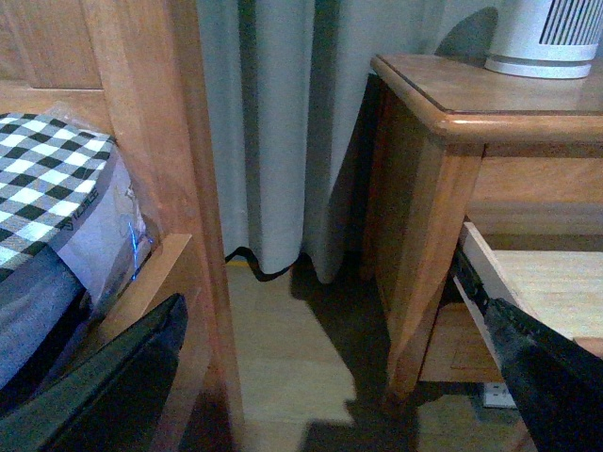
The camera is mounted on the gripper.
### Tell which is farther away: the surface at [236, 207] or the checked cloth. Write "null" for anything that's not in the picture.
Checking the surface at [236, 207] against the checked cloth, the farther from the camera turns out to be the surface at [236, 207].

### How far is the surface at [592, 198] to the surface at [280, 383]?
Between the surface at [592, 198] and the surface at [280, 383], the distance is 53.4 cm.

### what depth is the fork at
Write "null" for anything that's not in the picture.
null

